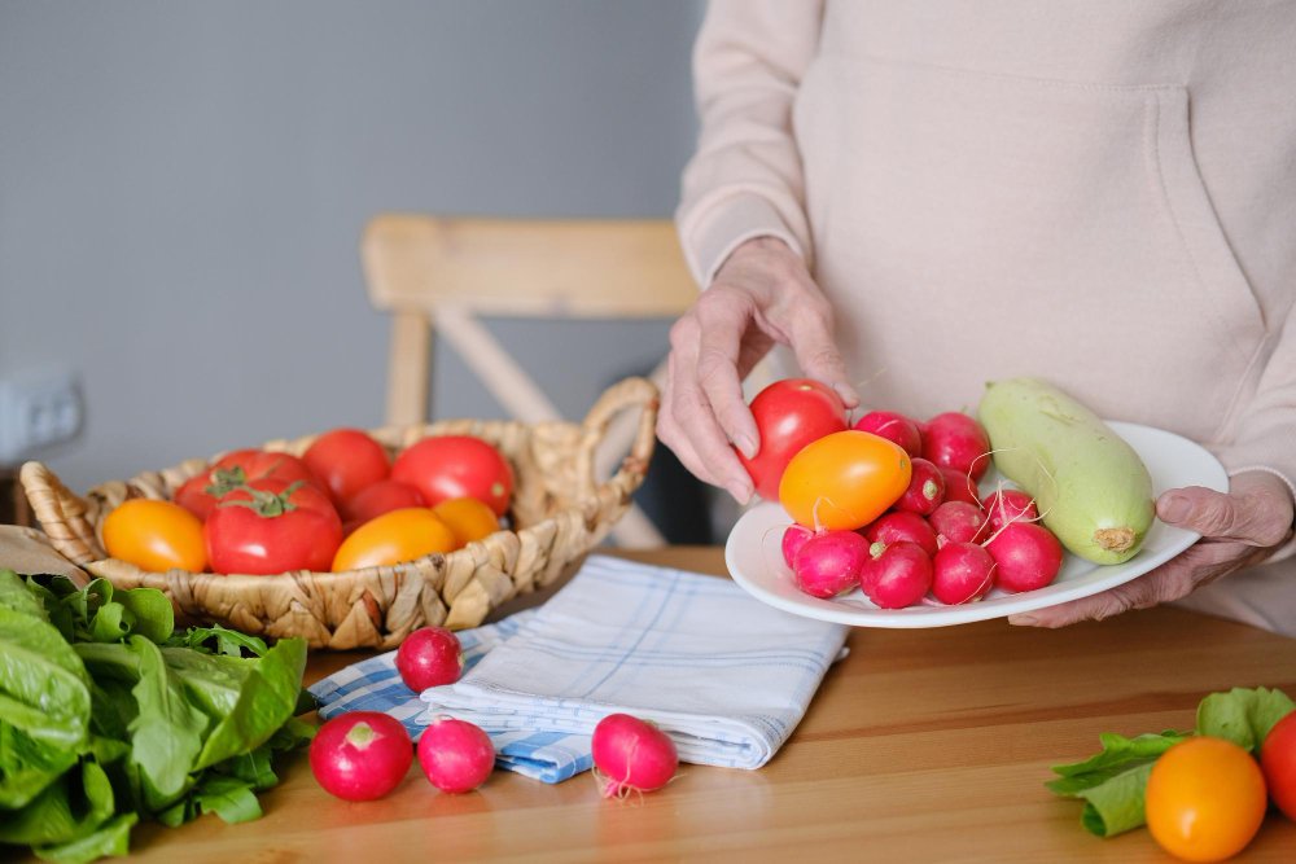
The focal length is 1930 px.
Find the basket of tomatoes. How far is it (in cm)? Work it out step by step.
Position in the image: (358, 523)
Opposite edges: (68, 555), (638, 487)
Apparent span = √((638 - 68)² + (555 - 487)²) = 574 px
Real span ≈ 35.1 cm
Depth = focal length · real span / apparent span = 1930 · 35.1 / 574 = 118.0 cm
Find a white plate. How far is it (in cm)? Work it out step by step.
Position in the image: (997, 604)
Opposite edges: (748, 592), (1226, 487)
Apparent span = √((1226 - 748)² + (592 - 487)²) = 489 px
Real span ≈ 27.4 cm
Depth = focal length · real span / apparent span = 1930 · 27.4 / 489 = 108.1 cm
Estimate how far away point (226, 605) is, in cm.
110.1
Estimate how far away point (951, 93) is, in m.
1.244
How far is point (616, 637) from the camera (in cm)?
114.9
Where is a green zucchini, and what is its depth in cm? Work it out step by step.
Position in the image: (1069, 468)
Opposite edges: (993, 382), (1139, 545)
Apparent span = √((1139 - 993)² + (545 - 382)²) = 219 px
Real span ≈ 12.5 cm
Depth = focal length · real span / apparent span = 1930 · 12.5 / 219 = 110.2 cm
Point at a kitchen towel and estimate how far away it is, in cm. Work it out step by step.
Position in the image: (622, 669)
Opposite edges: (315, 692), (840, 649)
Apparent span = √((840 - 315)² + (692 - 649)²) = 527 px
Real span ≈ 29.9 cm
Depth = focal length · real span / apparent span = 1930 · 29.9 / 527 = 109.5 cm
